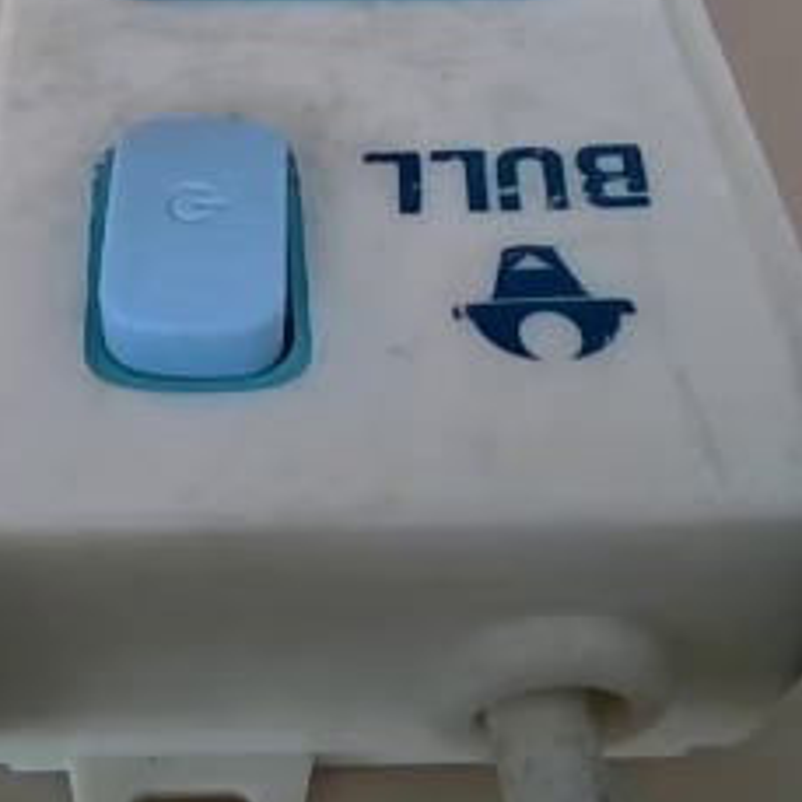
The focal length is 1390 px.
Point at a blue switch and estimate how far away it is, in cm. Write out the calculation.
Pixel: (194, 250)
Edges: (99, 248), (288, 248)
Apparent size = 288 − 99 = 189 px
Physical size ≈ 1.1 cm
Depth = focal length × physical size ÷ apparent size = 1390 × 1.1 ÷ 189 = 8.1 cm
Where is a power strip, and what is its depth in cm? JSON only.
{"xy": [365, 372], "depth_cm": 7.6}
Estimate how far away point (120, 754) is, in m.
0.086
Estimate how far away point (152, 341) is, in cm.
7.4
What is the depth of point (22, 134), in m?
0.088
